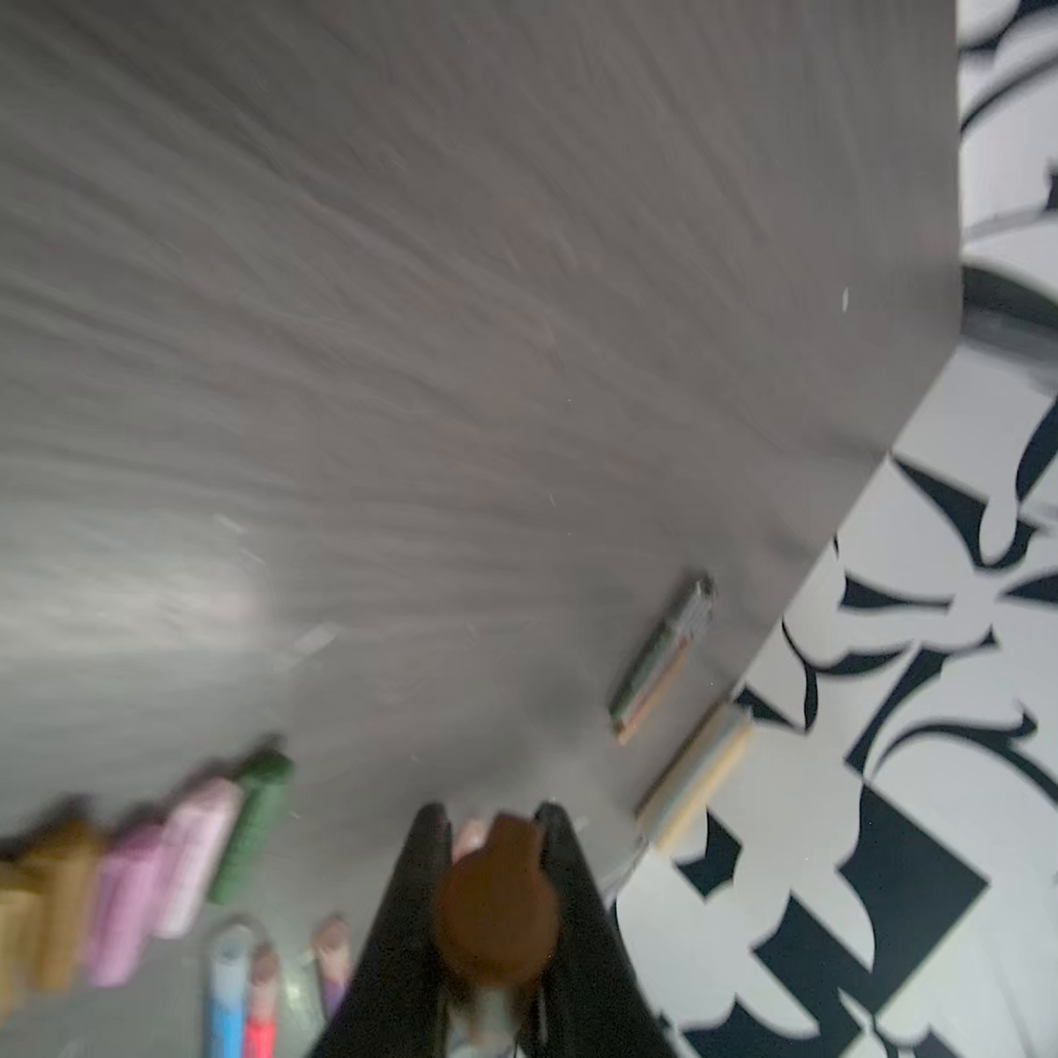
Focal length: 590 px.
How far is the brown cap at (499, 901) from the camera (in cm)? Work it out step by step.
Physical span: about 1.4 cm
Opposite edges: (435, 901), (555, 901)
Apparent span = 555 - 435 = 120 px
Depth = focal length * physical span / apparent span = 590 * 1.4 / 120 = 6.9 cm
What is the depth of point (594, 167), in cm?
18.1
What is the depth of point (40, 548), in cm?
12.8
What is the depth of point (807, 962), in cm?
72.8
